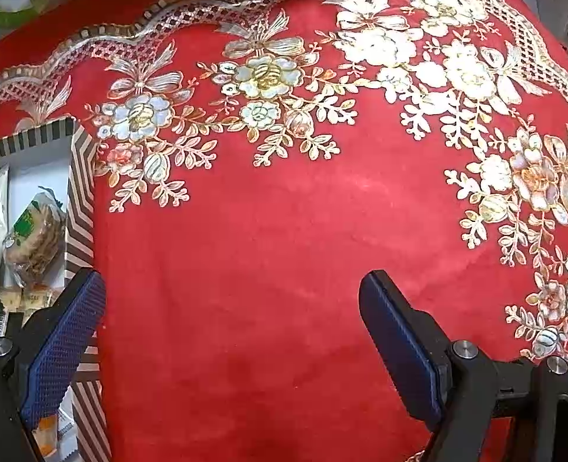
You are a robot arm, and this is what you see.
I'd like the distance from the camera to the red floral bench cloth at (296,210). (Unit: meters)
0.233

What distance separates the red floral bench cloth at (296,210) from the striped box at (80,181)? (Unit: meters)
0.146

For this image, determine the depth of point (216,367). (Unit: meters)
0.203

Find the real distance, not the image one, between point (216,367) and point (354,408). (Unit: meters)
0.085

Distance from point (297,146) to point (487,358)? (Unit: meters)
0.199

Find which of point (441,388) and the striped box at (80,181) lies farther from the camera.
striped box at (80,181)

